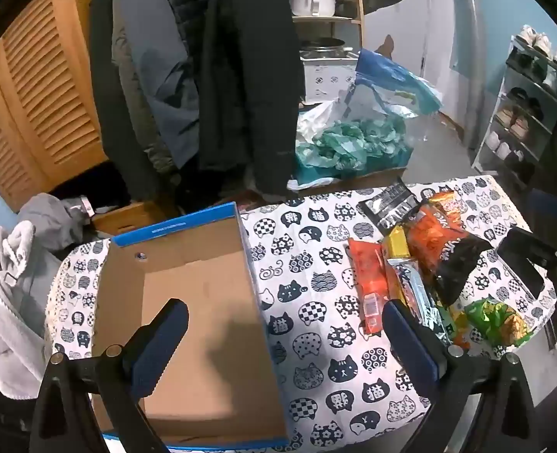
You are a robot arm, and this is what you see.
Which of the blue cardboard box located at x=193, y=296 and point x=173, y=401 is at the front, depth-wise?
Point x=173, y=401
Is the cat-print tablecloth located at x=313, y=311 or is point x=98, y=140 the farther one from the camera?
Point x=98, y=140
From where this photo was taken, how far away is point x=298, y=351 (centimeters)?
About 29.4 centimetres
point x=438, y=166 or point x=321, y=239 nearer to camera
Point x=321, y=239
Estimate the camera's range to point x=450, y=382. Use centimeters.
About 4.5 centimetres
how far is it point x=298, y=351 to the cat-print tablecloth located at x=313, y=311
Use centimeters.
About 6.1 centimetres
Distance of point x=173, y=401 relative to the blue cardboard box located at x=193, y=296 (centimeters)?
About 18.2 centimetres
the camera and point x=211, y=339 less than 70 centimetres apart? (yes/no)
Yes
